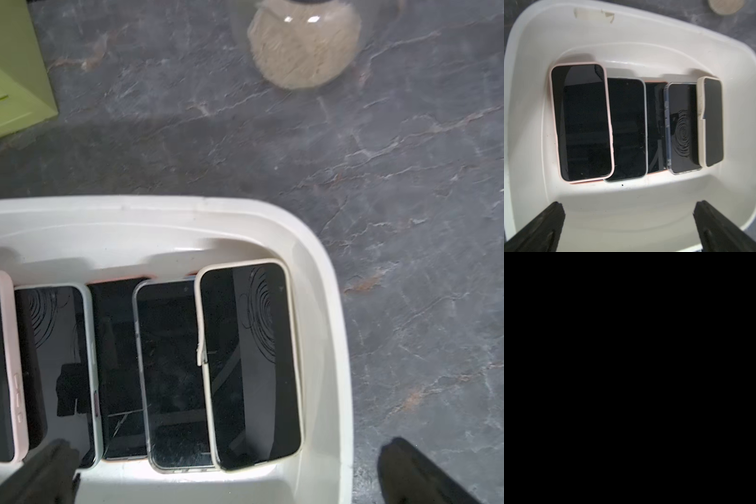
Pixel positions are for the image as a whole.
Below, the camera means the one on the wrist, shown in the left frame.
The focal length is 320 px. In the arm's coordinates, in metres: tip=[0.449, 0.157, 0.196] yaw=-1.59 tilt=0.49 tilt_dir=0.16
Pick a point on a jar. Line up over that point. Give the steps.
Jar: at (305, 44)
Where the gripper would land: (249, 347)
Offset right in the image ≈ 0.037 m
Offset up in the image ≈ 0.191 m
Image right, in the arm's axes = (cos(yaw), sin(yaw)) = (cos(-1.59), sin(-1.59)) = (-0.019, -1.000)
Image up, in the arm's axes = (-sin(yaw), cos(yaw)) = (1.000, -0.019)
Move = offset right × image right + offset up × image up = 0.037 × (-0.019, -1.000) + 0.191 × (1.000, -0.019) = (0.190, -0.041) m
Target = tip + move = (0.449, 0.157) + (0.190, -0.041) = (0.639, 0.116) m
Distance to move = √(0.190² + (-0.041)²) = 0.194 m
Already lined up (within 0.02 m)? 0.194 ≥ 0.02, so no
